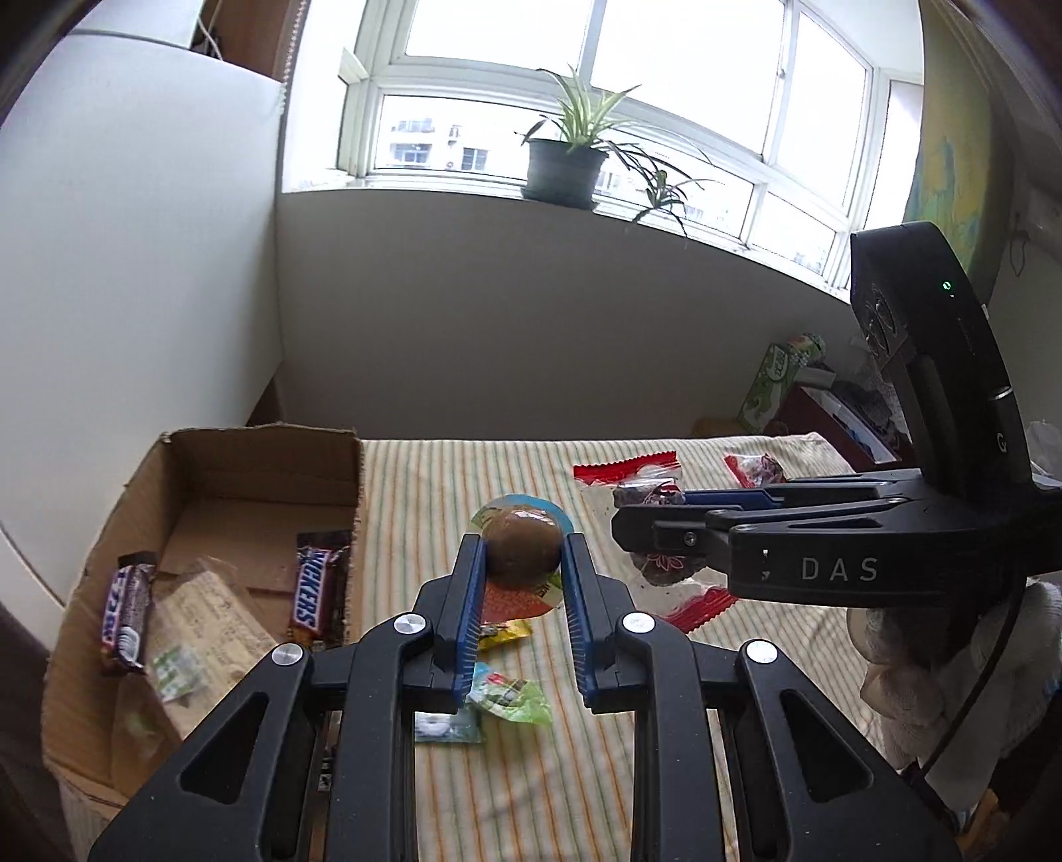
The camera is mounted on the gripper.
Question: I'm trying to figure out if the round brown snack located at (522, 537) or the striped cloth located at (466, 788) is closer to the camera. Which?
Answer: round brown snack

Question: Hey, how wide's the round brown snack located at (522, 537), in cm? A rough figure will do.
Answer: 2

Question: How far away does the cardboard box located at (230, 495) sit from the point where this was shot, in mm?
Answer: 250

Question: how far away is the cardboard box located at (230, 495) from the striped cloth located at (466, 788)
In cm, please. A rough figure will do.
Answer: 26

